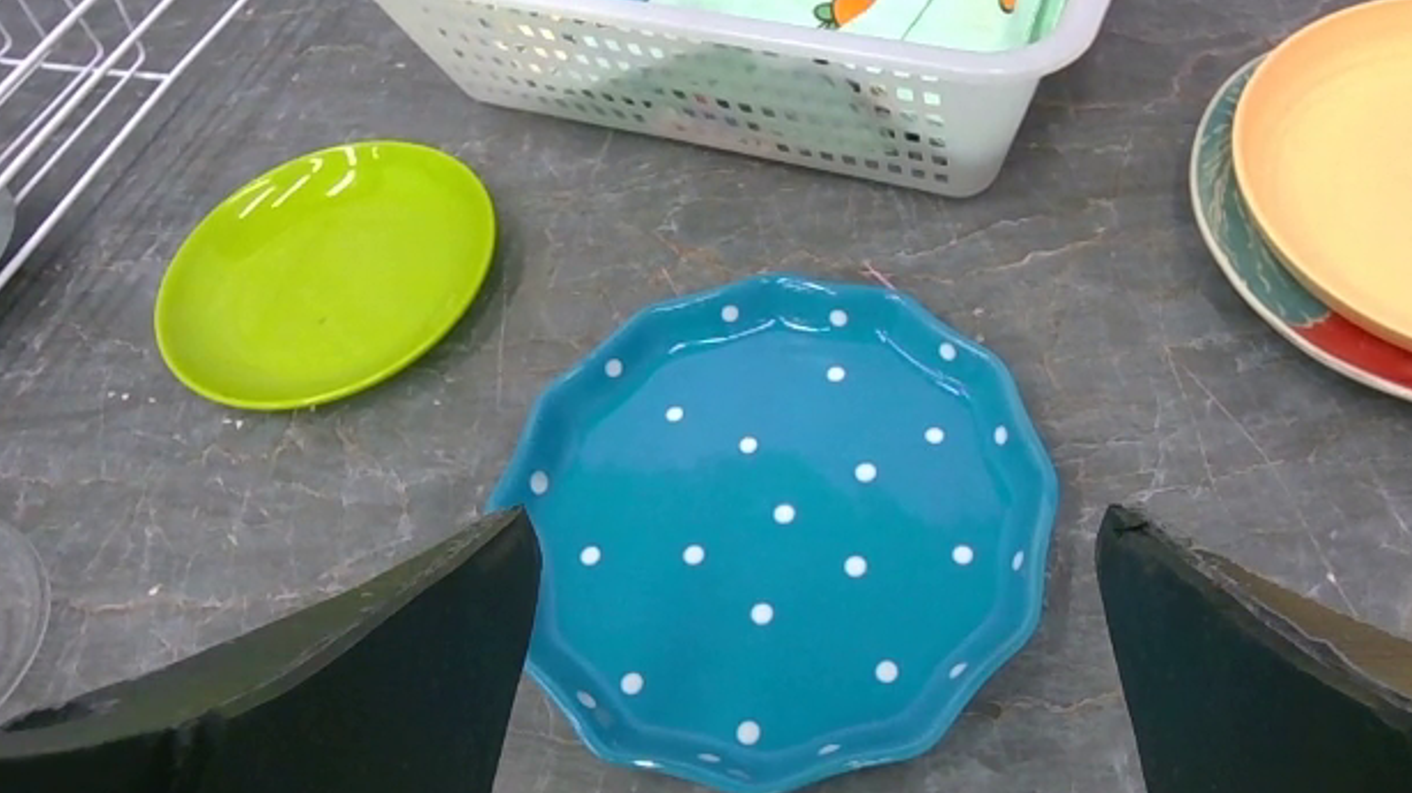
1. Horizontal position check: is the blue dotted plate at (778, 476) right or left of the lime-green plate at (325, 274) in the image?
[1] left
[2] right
2
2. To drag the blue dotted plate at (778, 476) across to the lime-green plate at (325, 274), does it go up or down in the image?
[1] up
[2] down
1
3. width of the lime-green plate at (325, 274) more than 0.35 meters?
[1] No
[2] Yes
1
